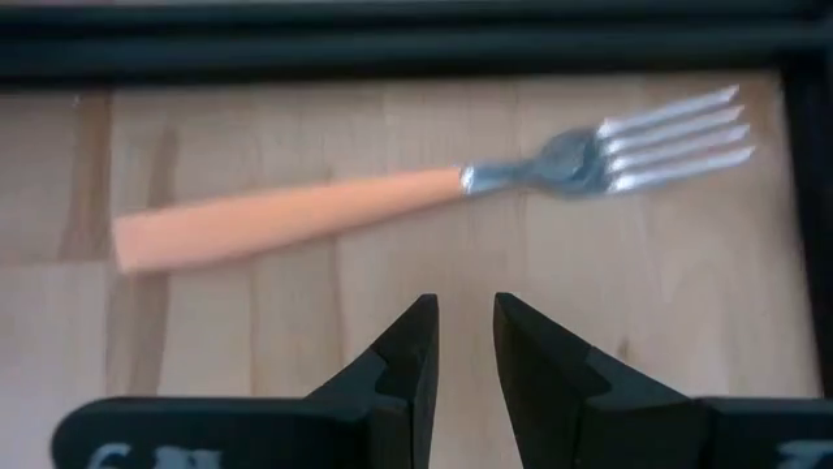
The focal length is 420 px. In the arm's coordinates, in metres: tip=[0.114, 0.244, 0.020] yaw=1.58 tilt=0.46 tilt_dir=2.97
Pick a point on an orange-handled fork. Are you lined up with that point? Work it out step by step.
Orange-handled fork: at (430, 189)
Spot straight below the gripper: (441, 303)
Gap right in the picture: about -0.004 m
Gap up in the picture: about 0.038 m
Picture right, in the arm's axes = (cos(yaw), sin(yaw)) = (cos(1.58), sin(1.58)) = (-0.009, 1.000)
Picture up, in the arm's axes = (-sin(yaw), cos(yaw)) = (-1.000, -0.009)
Move = gap right * picture right + gap up * picture up = -0.004 * (-0.009, 1.000) + 0.038 * (-1.000, -0.009) = (-0.038, -0.004) m
Goal = tip + move = (0.114, 0.244) + (-0.038, -0.004) = (0.076, 0.240) m
Distance to move = sqrt((-0.038)^2 + (-0.004)^2) = 0.038 m
Lined up (within 0.02 m)? 0.038 >= 0.02, so no
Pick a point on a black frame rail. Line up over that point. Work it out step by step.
Black frame rail: at (417, 41)
Spot straight below the gripper: (441, 303)
Gap right in the picture: about -0.009 m
Gap up in the picture: about 0.083 m
Picture right, in the arm's axes = (cos(yaw), sin(yaw)) = (cos(1.58), sin(1.58)) = (-0.009, 1.000)
Picture up, in the arm's axes = (-sin(yaw), cos(yaw)) = (-1.000, -0.009)
Move = gap right * picture right + gap up * picture up = -0.009 * (-0.009, 1.000) + 0.083 * (-1.000, -0.009) = (-0.083, -0.010) m
Goal = tip + move = (0.114, 0.244) + (-0.083, -0.010) = (0.031, 0.234) m
Distance to move = sqrt((-0.083)^2 + (-0.010)^2) = 0.084 m
Lined up already (within 0.02 m)? 0.084 >= 0.02, so no
